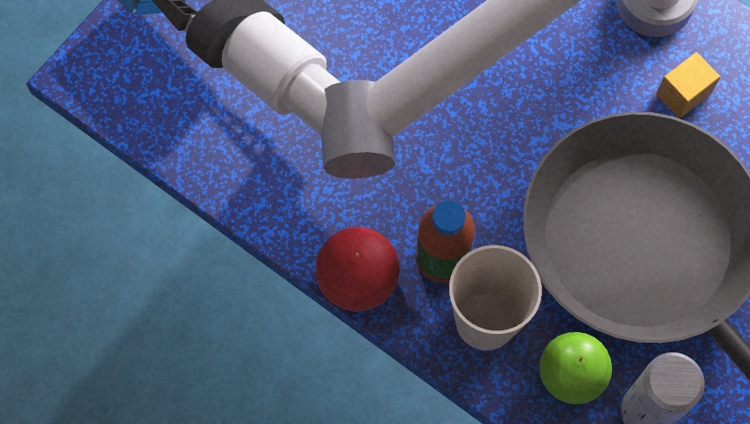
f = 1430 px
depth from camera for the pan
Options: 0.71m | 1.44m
1.44m

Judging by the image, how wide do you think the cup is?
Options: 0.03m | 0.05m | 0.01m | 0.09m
0.09m

